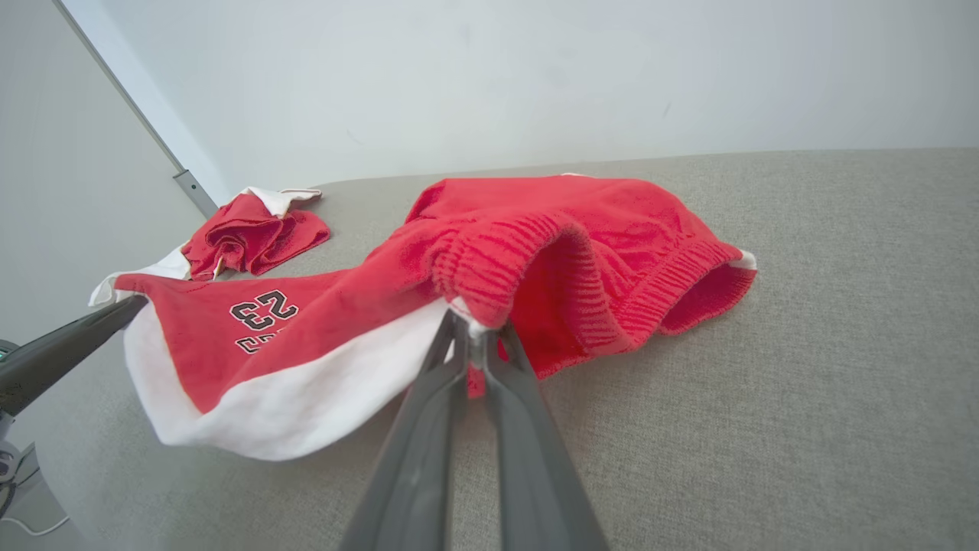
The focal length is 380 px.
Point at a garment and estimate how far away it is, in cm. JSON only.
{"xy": [270, 360], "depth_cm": 13.7}
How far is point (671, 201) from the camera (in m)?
0.183
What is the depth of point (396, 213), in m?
0.384
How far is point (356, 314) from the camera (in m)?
0.131
